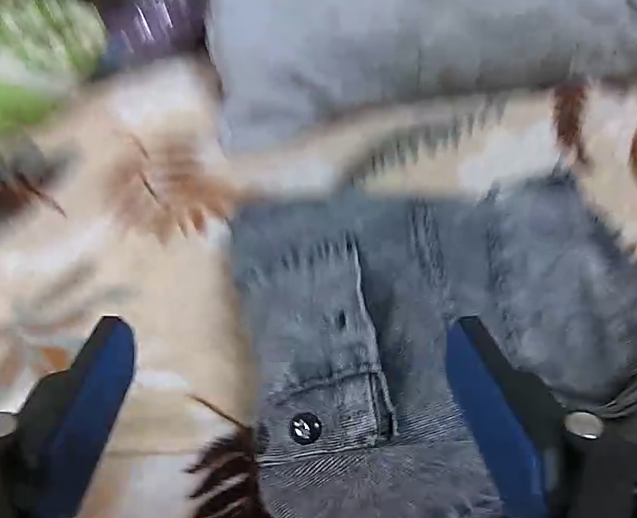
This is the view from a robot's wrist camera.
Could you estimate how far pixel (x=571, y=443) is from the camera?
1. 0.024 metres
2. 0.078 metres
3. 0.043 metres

2

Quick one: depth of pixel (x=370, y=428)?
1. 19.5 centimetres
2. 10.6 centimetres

1

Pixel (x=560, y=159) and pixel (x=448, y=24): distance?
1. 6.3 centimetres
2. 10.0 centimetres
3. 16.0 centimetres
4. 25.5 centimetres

3

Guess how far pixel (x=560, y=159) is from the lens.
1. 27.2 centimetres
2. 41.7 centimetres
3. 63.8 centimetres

2

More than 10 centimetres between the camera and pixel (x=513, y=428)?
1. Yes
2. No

2

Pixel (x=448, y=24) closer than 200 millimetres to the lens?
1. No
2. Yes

1

